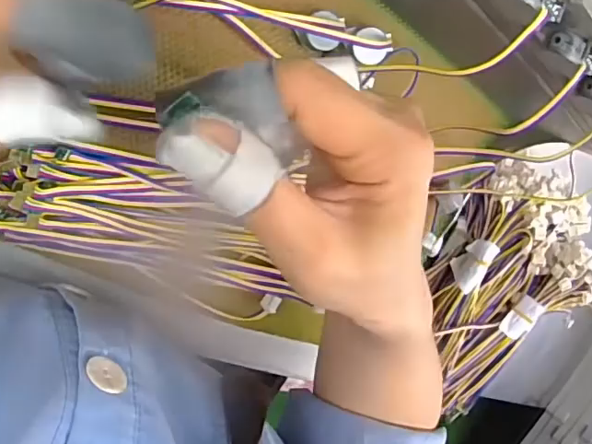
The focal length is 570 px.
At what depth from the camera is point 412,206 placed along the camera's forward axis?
17.1cm

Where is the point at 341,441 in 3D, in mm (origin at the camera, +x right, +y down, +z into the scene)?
(28, 120, 292)

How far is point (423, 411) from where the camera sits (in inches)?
12.44

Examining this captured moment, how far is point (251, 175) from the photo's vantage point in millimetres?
150

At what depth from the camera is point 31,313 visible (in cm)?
22.0

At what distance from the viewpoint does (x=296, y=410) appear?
334 mm

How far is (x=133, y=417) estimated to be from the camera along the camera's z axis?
0.669ft

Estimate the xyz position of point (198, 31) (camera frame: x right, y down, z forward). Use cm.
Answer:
(-5.5, -10.8, 30.6)

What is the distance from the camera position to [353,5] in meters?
0.337

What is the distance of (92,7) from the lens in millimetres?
102

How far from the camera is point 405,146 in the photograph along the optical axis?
15.6cm
